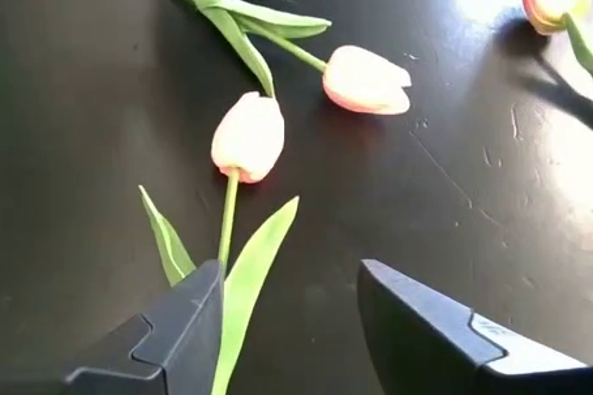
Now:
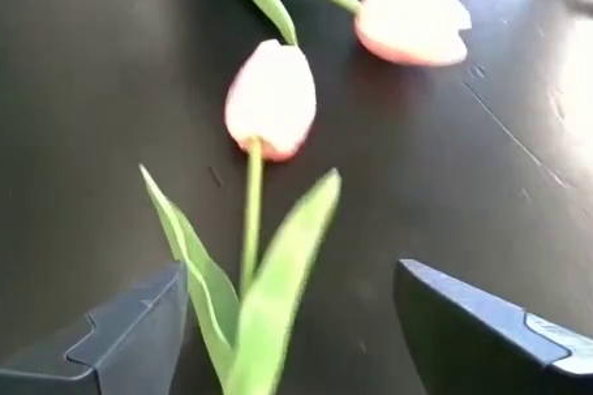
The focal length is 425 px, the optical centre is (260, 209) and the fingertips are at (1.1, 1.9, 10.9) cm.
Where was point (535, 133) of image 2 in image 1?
[468, 177]
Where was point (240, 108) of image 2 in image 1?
[222, 142]
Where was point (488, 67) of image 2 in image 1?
[430, 119]
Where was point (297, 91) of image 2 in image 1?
[270, 132]
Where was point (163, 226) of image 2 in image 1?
[155, 235]
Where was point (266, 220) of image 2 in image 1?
[238, 234]
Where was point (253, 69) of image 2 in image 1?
[236, 114]
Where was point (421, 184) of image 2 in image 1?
[370, 210]
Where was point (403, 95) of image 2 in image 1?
[359, 138]
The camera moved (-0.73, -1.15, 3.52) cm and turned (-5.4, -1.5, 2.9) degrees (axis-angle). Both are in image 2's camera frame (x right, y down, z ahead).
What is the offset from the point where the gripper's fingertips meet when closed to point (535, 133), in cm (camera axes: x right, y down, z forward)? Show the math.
Same point in image 1: (468, 177)
Lens distortion: small
With the camera's turn undone = (468, 177) rotated by (5.4, 1.5, -2.9) degrees = (482, 124)
Shift in x = 482 − 535 = -53 px
Pixels from centre = 482 − 260 = 222 px
Depth = (focal length × move right − pixels from centre × move ahead) / shift = (425 × (-0.73) − 222 × 3.52) / (-53) = (-310.25 − 781.44) / (-53) = -1091.69 / (-53) = 20.6 cm
Right of the camera ≈ 13.5 cm
Down from the camera ≈ -3.7 cm
From the fingertips = (right, down, depth) − fingertips = (13.5, -3.7, 20.6) − (1.1, 1.9, 10.9) = (12.4, -5.6, 9.7) cm
Is that point where the fingertips would close? no
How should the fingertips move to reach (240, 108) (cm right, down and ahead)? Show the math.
Same point in image 1: (222, 142)
Lens distortion: small
With the camera's turn undone = (222, 142) rotated by (5.4, 1.5, -2.9) degrees = (228, 102)
Shift in x = 228 − 240 = -12 px
Pixels from centre = 228 − 260 = -32 px
Depth = (focal length × move right − pixels from centre × move ahead) / shift = (425 × (-0.73) − (-32) × 3.52) / (-12) = (-310.25 − (-112.64)) / (-12) = -197.61 / (-12) = 16.5 cm
Right of the camera = (x − centre x) × depth / focal length = (240 − 260) × 16.5 / 425 = -0.8 cm
Down from the camera = (y − centre y) × depth / focal length = (108 − 209) × 16.5 / 425 = -3.9 cm
From the fingertips = (right, down, depth) − fingertips = (-0.8, -3.9, 16.5) − (1.1, 1.9, 10.9) = (-1.9, -5.8, 5.6) cm
Is that point where the fingertips would close? no
